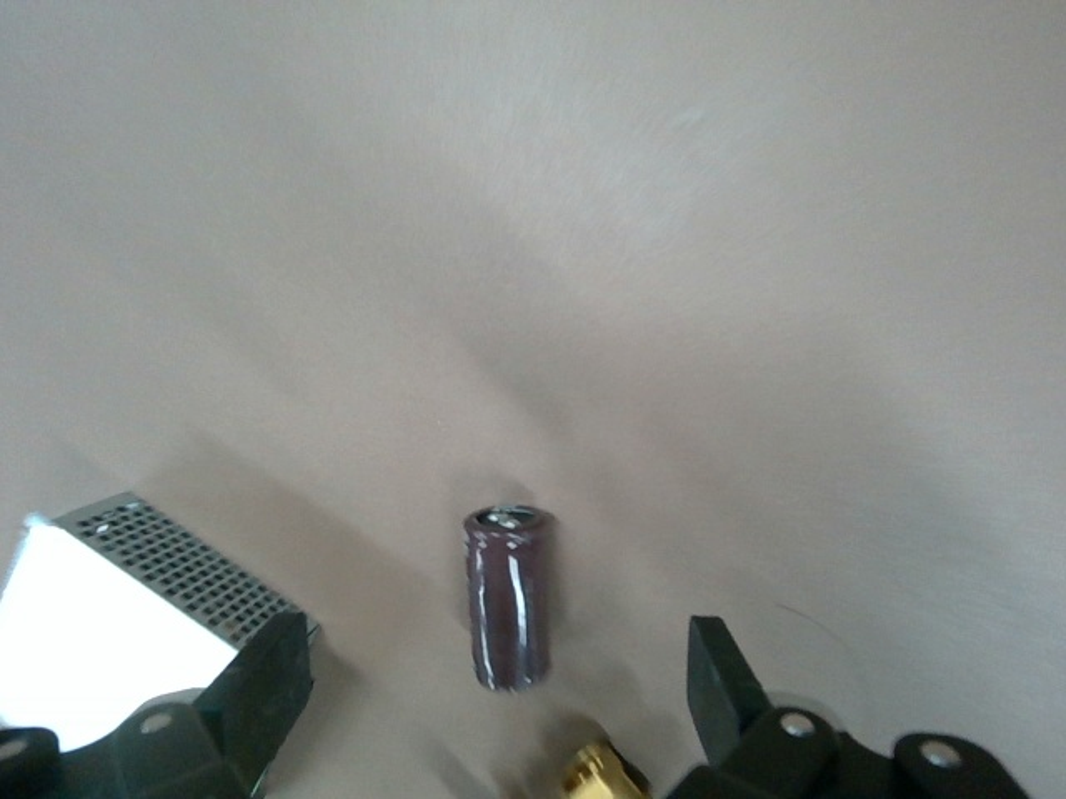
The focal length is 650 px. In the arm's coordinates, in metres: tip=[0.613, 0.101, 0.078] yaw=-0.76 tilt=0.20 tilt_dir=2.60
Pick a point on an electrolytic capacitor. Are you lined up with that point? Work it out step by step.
Electrolytic capacitor: pixel (505, 598)
Where the gripper would land: (547, 552)
Gap right in the image ~ -0.014 m
Gap up in the image ~ -0.015 m
Image right, in the arm's axes = (cos(yaw), sin(yaw)) = (cos(-0.76), sin(-0.76)) = (0.725, -0.689)
Image up, in the arm's axes = (-sin(yaw), cos(yaw)) = (0.689, 0.725)
Move = gap right * image right + gap up * image up = -0.014 * (0.725, -0.689) + (-0.015) * (0.689, 0.725) = (-0.020, -0.001) m
Target = tip + move = (0.613, 0.101) + (-0.020, -0.001) = (0.593, 0.100) m
Length of the move = sqrt((-0.020)**2 + (-0.001)**2) = 0.02002 m
Lined up (within 0.02 m)? 0.02002 >= 0.02, so no
